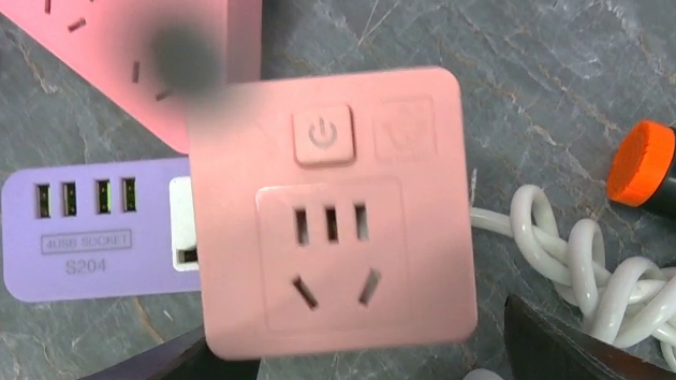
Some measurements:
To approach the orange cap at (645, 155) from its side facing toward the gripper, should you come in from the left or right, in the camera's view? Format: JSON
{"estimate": "left"}
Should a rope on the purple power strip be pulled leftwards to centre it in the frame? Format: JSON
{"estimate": "no"}
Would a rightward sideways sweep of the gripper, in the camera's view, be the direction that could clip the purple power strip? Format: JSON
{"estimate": "no"}
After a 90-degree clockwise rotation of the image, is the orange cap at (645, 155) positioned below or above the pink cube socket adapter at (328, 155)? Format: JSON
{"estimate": "below"}
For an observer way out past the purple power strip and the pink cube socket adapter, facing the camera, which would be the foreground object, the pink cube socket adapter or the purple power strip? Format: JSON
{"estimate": "the purple power strip"}
